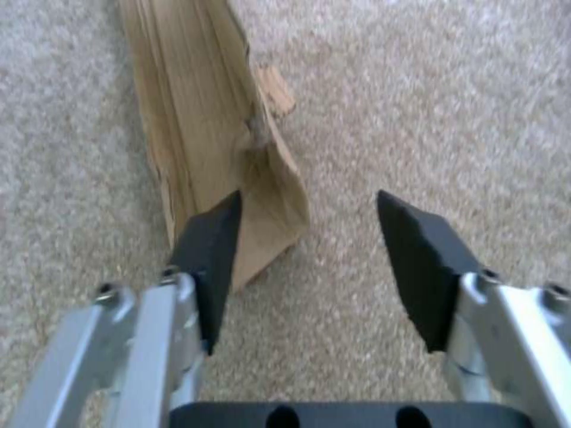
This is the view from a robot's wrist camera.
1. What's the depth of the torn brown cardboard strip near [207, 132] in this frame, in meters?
0.155 meters
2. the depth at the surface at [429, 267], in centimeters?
8.2 centimeters
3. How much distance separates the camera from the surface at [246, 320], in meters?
0.133 meters
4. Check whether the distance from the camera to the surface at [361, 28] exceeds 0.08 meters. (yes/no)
yes
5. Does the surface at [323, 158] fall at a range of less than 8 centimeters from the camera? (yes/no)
no
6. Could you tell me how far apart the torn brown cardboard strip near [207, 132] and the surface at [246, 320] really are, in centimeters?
7.7 centimeters
